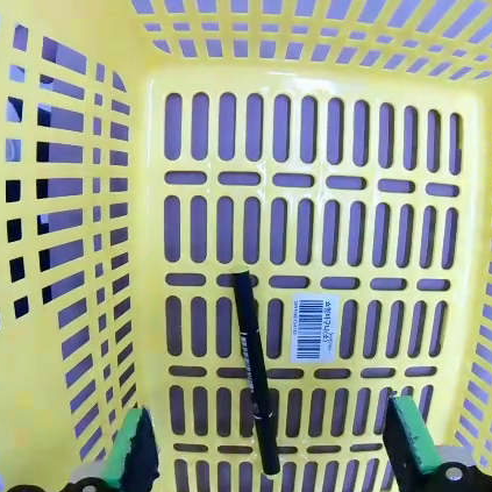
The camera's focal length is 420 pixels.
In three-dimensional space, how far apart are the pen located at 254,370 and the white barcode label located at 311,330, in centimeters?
3.8 centimeters

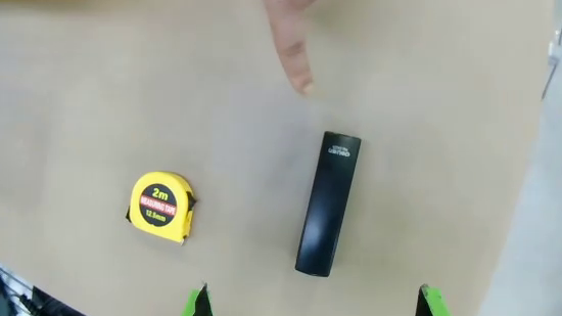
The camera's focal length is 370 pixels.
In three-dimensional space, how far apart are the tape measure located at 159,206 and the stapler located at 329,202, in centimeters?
15.3 centimeters

